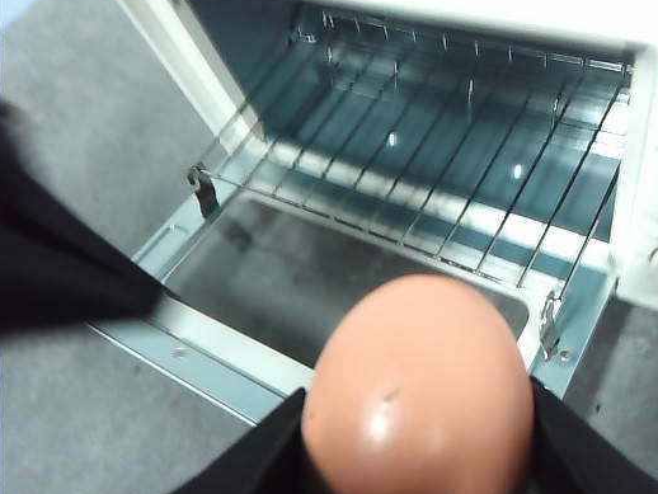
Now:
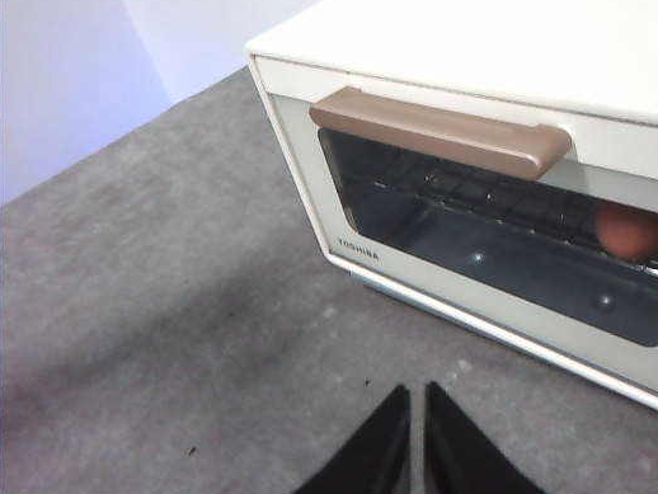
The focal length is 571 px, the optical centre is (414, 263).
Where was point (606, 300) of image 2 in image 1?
[518, 171]
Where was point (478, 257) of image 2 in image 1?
[392, 141]
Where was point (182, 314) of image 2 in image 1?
[101, 236]
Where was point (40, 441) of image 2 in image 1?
out of view
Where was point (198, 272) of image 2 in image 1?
[108, 189]
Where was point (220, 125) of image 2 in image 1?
[97, 9]
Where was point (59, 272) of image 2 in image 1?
out of view
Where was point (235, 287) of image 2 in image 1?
[150, 201]
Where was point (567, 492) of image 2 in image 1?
hidden
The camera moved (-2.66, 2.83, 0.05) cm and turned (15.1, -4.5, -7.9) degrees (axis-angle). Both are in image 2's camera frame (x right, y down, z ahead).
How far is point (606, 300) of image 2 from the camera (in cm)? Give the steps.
Same point in image 1: (518, 171)
Lens distortion: small
Without the rotation = (518, 171) rotated by (-15.1, 4.5, 7.9) degrees = (566, 340)
Shift in x = 566 − 606 = -40 px
Pixels from centre = 566 − 414 = 152 px
Depth = (focal length × move right − pixels from centre × move ahead) ÷ shift = (571 × (-2.66) − 152 × 0.05) ÷ (-40) = (-1518.86 − 7.6) ÷ (-40) = -1526.46 ÷ (-40) = 38.2 cm
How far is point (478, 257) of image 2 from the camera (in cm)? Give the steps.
Same point in image 1: (392, 141)
Lens distortion: small
Without the rotation = (392, 141) rotated by (-15.1, 4.5, 7.9) degrees = (443, 294)
Shift in y = 294 − 257 = 37 px
Pixels from centre = 294 − 263 = 31 px
Depth = (focal length × move down − pixels from centre × move ahead) ÷ shift = (571 × 2.83 − 31 × 0.05) ÷ 37 = (1615.93 − 1.55) ÷ 37 = 1614.38 ÷ 37 = 43.6 cm
